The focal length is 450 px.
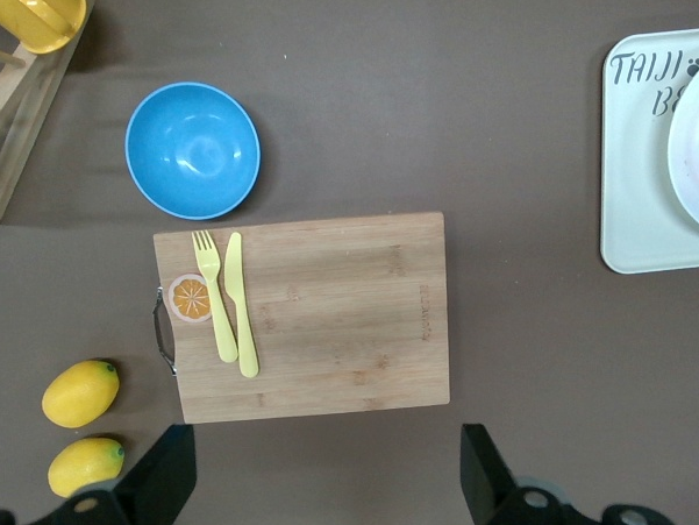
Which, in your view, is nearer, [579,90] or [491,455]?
[491,455]

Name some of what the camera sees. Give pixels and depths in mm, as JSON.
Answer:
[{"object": "tray", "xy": [644, 154], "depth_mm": 507}]

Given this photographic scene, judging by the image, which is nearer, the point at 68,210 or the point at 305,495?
the point at 68,210

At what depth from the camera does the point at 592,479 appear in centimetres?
58.8

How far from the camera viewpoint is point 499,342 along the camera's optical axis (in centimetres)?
55.2

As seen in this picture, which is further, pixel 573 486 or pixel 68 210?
pixel 573 486

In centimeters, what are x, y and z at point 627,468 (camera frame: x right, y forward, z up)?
(36.9, 58.6, -27.3)

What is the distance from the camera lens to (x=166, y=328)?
54.3 cm

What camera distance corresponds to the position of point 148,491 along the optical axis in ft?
0.389

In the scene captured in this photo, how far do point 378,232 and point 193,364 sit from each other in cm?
27.0

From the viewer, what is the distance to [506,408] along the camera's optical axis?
1.865 ft

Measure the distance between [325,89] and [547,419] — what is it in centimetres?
48.9

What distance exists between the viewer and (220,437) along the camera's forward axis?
0.572m

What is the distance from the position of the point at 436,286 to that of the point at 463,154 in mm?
154

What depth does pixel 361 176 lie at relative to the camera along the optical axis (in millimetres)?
512

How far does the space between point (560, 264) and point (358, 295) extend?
0.800 feet

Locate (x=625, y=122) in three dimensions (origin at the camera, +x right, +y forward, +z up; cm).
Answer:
(31.2, 50.1, 15.8)

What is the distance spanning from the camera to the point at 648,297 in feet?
1.775
